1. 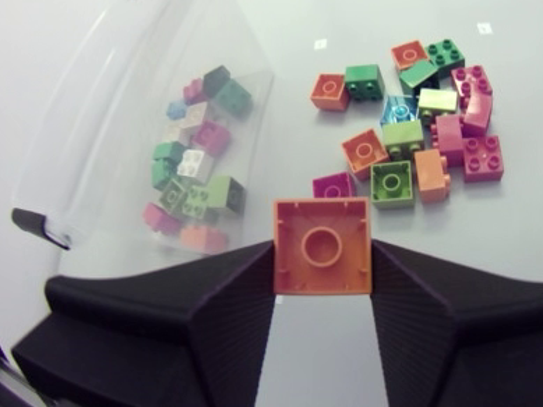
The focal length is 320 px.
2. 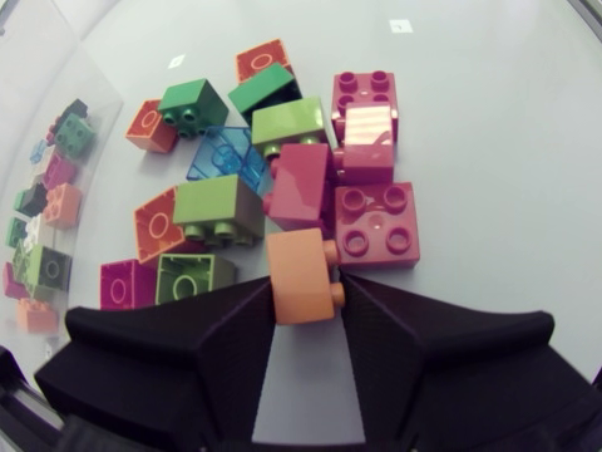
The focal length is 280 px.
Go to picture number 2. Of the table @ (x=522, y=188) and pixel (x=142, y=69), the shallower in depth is the table @ (x=522, y=188).
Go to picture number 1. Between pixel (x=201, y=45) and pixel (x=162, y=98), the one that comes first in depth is pixel (x=162, y=98).
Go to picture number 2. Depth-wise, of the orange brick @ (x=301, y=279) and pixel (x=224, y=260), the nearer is the orange brick @ (x=301, y=279).
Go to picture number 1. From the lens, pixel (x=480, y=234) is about twenty centimetres away.
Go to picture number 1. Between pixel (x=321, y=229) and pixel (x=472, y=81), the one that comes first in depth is pixel (x=321, y=229).
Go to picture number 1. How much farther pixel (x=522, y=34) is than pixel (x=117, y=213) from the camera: four centimetres.
